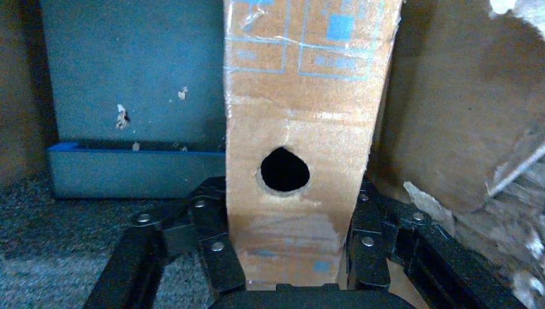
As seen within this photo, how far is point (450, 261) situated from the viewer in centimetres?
8.6

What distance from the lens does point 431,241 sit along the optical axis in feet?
0.313

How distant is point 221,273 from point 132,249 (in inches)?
1.26

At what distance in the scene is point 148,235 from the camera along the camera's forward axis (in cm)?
9.6

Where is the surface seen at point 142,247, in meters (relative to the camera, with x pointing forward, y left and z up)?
(0.090, 0.043, -0.029)

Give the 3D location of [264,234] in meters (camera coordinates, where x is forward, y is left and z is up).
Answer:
(0.110, 0.004, -0.030)

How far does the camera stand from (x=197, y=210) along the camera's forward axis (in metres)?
0.112

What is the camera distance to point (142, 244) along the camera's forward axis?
92 millimetres

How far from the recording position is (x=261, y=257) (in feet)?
0.375

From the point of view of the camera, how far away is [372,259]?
8.7 cm

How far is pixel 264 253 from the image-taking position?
4.46 inches
